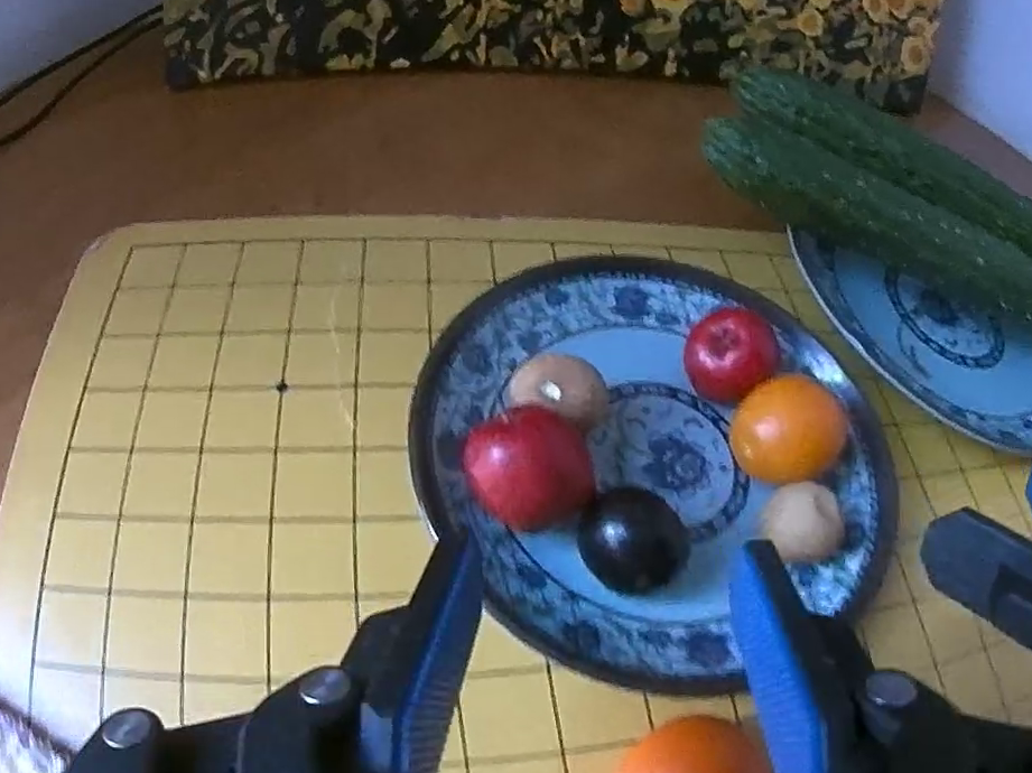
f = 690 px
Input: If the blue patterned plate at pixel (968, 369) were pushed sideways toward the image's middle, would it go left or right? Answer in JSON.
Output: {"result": "left"}
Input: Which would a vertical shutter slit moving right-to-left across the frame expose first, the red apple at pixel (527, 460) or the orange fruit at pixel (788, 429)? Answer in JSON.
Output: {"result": "the orange fruit"}
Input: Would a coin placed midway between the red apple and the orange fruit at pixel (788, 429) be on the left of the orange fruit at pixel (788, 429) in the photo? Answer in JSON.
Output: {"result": "yes"}
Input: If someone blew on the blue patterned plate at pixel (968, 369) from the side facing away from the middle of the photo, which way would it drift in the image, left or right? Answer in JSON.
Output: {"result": "left"}
